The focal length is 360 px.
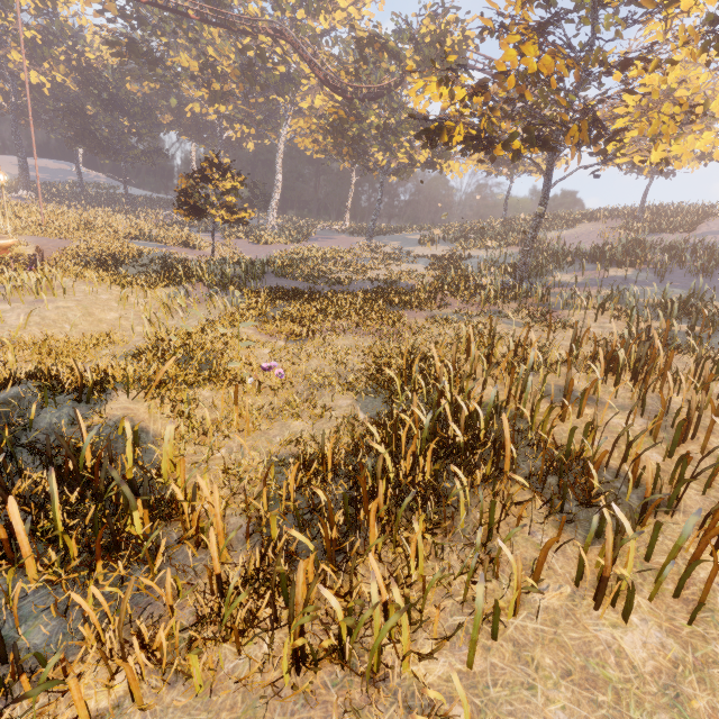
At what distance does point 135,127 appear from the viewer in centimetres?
5341

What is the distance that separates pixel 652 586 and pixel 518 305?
13.4 m

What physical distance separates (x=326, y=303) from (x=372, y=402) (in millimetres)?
7810

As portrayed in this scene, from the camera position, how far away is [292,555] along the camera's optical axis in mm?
4680

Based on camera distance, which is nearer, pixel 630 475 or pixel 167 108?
pixel 630 475

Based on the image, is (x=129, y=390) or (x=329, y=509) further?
(x=129, y=390)

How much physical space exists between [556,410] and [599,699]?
18.5 feet

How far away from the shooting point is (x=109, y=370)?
26.4 ft

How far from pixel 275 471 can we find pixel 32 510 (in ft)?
11.0

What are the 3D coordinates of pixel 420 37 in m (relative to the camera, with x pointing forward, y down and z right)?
(30.02, -26.87, 5.11)

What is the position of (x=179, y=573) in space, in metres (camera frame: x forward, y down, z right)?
(4.62, 2.75, -2.32)

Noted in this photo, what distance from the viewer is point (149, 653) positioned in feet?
11.4

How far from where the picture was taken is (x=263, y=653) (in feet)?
12.0

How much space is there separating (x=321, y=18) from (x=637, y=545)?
196 ft

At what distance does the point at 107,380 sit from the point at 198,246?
29684 mm

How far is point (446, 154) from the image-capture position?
34125 millimetres

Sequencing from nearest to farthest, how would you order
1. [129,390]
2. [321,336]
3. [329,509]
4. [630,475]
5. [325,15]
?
[329,509] → [630,475] → [129,390] → [321,336] → [325,15]

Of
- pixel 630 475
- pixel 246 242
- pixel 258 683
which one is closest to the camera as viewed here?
pixel 258 683

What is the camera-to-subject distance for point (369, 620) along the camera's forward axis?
4066 millimetres

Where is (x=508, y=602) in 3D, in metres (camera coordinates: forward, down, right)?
(4.18, 2.83, 1.73)

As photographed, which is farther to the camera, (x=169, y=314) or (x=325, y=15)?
(x=325, y=15)

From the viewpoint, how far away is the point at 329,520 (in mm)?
5117

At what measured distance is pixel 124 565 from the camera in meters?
4.43
